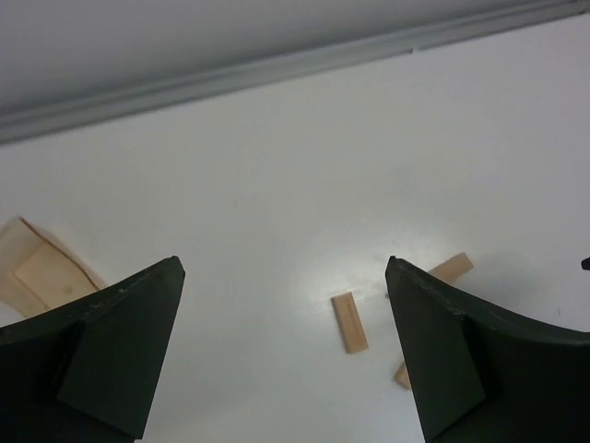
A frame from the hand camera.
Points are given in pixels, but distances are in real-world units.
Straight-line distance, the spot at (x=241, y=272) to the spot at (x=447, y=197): 13 inches.
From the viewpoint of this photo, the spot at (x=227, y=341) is 18 inches away.
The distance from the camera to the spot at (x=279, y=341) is 18 inches.
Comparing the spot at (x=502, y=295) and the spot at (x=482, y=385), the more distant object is the spot at (x=502, y=295).
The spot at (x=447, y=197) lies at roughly 21 inches from the camera.
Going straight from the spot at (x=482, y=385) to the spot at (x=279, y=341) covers 16 inches.
